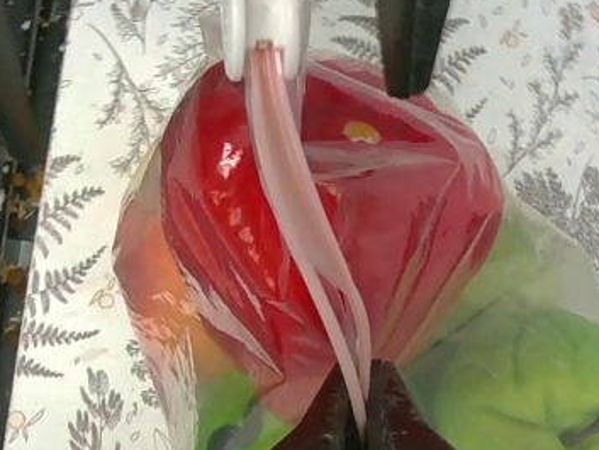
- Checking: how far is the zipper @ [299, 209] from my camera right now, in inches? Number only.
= 4.5
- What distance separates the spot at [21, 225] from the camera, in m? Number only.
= 0.383
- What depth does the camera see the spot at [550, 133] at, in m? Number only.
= 0.439
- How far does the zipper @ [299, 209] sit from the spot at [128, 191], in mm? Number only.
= 290
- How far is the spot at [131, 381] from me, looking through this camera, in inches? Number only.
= 15.2
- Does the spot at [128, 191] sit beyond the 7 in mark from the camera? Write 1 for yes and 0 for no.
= 1
